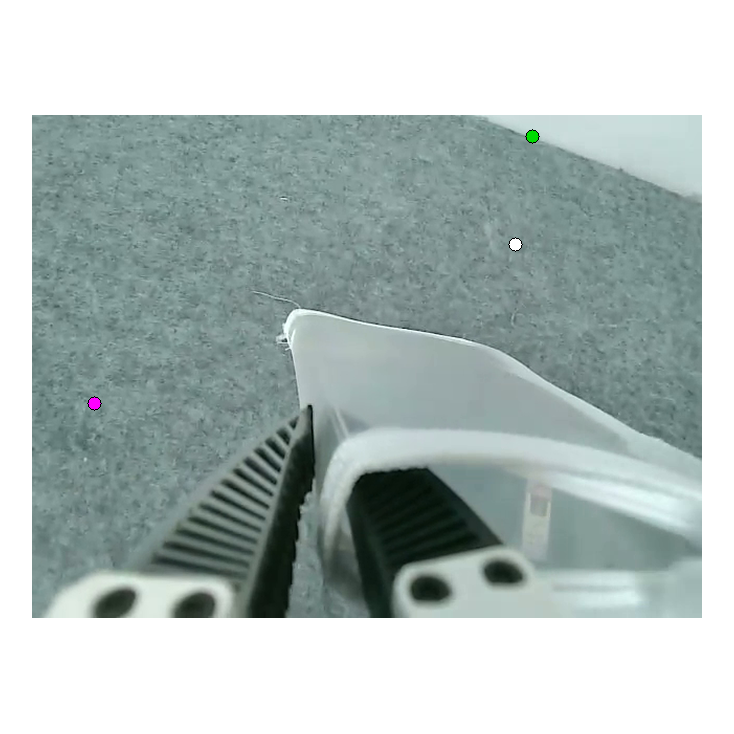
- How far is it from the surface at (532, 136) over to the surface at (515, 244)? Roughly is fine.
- Best guess: 15 cm.
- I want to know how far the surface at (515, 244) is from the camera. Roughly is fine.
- Roughly 41 cm.
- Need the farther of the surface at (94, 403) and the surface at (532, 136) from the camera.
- the surface at (532, 136)
